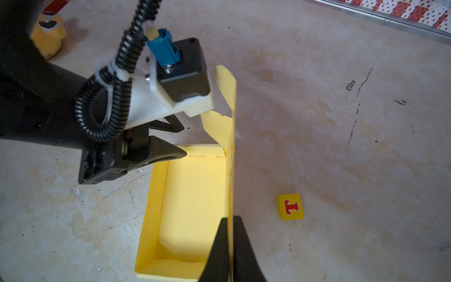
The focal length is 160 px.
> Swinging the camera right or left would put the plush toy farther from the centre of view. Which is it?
right
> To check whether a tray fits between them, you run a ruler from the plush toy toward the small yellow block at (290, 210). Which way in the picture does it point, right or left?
right
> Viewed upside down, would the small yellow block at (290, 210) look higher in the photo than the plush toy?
yes
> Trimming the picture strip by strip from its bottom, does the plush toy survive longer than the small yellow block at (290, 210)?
yes
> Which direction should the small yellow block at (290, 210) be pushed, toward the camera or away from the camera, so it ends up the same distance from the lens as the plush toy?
away from the camera
